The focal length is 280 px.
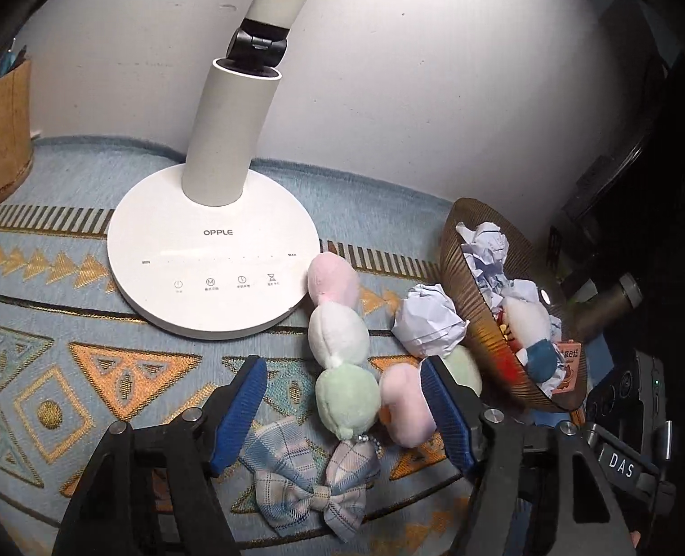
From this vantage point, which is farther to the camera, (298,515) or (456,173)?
(456,173)

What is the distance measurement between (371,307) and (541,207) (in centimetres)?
38.1

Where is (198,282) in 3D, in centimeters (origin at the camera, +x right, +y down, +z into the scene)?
(-8.3, 0.2, 14.5)

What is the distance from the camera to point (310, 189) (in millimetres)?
270

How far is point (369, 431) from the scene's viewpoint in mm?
158

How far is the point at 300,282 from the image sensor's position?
181mm

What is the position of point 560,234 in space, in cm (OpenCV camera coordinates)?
(42.4, -8.9, 40.9)

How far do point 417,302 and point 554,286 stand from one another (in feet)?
0.953

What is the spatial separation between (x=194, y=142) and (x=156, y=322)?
0.380 feet

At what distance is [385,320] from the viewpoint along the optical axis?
221mm

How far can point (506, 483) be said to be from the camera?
4.5cm

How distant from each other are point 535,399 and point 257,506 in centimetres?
20.6

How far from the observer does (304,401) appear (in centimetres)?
15.2

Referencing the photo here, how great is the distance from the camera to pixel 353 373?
135mm

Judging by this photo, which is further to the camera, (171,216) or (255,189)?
(255,189)

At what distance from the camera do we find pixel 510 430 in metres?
0.062

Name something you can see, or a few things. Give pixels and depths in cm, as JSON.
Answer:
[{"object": "plaid bow", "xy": [310, 478], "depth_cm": 11.4}]

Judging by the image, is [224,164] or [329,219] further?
[329,219]
